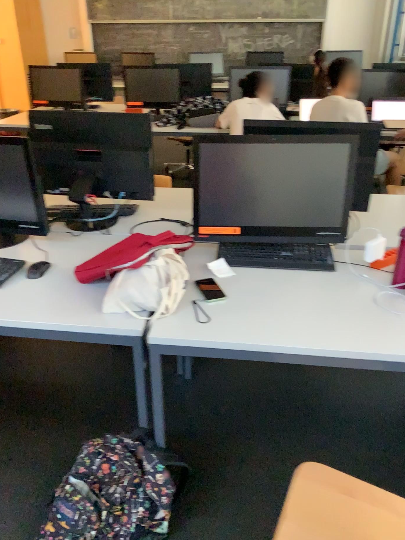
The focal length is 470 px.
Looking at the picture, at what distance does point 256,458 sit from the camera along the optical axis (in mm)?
1867

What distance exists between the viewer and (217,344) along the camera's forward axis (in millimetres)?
1367

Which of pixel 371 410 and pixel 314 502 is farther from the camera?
pixel 371 410

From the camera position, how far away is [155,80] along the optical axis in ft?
15.0

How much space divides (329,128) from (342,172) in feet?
0.69

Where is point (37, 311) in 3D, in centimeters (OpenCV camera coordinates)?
(-54, 13, 152)

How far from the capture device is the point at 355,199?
7.13 ft

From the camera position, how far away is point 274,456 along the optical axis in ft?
6.15

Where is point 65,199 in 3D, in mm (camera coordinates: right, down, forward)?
(-643, -333, 2194)

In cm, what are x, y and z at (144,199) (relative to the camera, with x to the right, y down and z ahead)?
(-27, -34, 222)

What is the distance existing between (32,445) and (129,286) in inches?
36.9

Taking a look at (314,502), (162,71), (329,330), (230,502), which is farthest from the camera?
(162,71)

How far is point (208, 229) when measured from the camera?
5.68 feet

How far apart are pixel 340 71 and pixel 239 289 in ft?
8.46

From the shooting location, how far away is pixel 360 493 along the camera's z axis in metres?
1.27

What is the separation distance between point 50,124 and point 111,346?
3.56 feet

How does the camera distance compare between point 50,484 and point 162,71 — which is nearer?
point 50,484

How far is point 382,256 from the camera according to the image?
6.13 ft

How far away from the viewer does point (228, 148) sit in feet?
5.51

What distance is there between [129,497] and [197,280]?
0.77m

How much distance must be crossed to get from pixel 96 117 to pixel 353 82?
2.50 meters

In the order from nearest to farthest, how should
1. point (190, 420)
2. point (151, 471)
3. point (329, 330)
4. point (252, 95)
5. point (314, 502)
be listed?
point (314, 502) → point (329, 330) → point (151, 471) → point (190, 420) → point (252, 95)

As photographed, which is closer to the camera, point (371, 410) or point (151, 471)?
point (151, 471)
